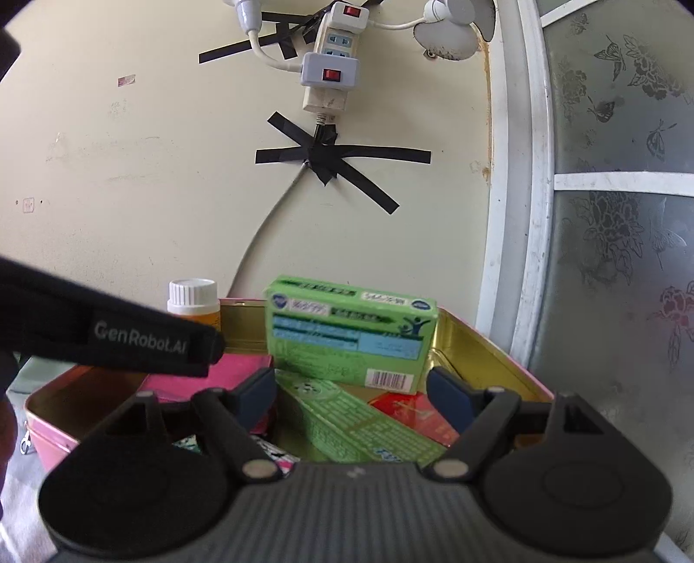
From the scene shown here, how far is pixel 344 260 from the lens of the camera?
1.427 feet

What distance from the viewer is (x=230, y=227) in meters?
0.395

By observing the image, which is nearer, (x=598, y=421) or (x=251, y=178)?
(x=598, y=421)

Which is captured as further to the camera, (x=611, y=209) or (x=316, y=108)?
(x=316, y=108)

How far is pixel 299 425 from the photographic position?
8.97 inches

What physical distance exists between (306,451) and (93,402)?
166 millimetres

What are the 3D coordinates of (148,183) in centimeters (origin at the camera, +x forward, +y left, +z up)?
(35.5, 28.5, 15.9)

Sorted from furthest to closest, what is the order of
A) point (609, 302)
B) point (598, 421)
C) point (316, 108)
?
point (316, 108)
point (609, 302)
point (598, 421)

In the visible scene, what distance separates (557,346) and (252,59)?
58.5 cm

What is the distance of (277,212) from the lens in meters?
0.403

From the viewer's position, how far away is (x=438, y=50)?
0.254 meters

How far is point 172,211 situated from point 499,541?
459mm

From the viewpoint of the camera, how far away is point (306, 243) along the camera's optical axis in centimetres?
42.0

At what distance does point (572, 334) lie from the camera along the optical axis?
0.356 metres

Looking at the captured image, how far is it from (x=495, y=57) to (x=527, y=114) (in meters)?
0.113

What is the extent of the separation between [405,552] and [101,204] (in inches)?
20.32

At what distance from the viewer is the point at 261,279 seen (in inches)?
16.52

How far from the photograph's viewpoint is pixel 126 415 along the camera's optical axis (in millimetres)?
70

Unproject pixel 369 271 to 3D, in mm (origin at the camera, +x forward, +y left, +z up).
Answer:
(445, -19, 38)

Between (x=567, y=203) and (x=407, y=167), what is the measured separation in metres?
0.231

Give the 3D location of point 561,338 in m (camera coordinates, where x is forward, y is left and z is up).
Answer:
(0.377, -0.284, -0.055)

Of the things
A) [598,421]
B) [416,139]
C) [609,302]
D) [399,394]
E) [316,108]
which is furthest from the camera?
[416,139]

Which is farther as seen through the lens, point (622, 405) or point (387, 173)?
point (387, 173)
